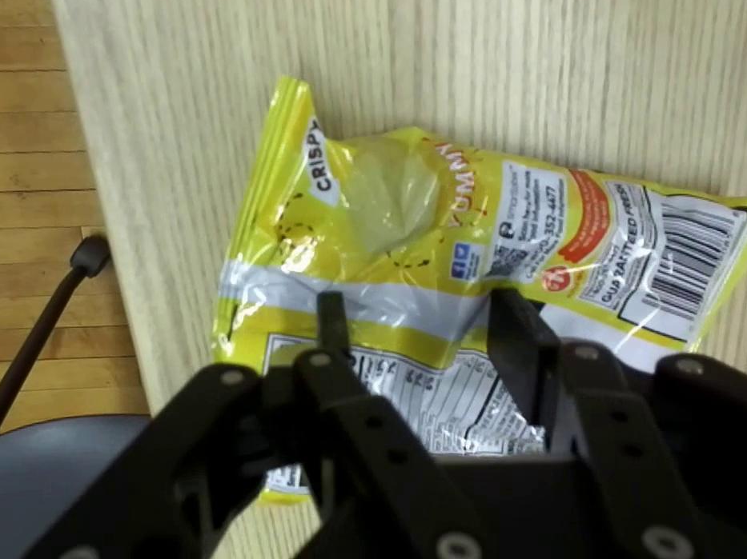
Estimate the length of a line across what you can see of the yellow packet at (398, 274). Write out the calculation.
Physical size ≈ 14.0 cm
Edges: (234, 232), (694, 350)
Size in pixels = sqrt((694 - 234)^2 + (350 - 232)^2) = 475 px
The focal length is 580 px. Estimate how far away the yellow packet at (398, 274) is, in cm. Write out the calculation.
Distance from the camera = focal length * physical size / size in pixels = 580 * 14.0 / 475 = 17.1 cm
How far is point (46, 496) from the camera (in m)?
0.545
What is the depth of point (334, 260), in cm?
16.5
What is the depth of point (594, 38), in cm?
17.5
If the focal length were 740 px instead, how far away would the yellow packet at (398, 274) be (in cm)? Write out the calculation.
Distance from the camera = focal length * physical size / size in pixels = 740 * 14.0 / 475 = 21.8 cm
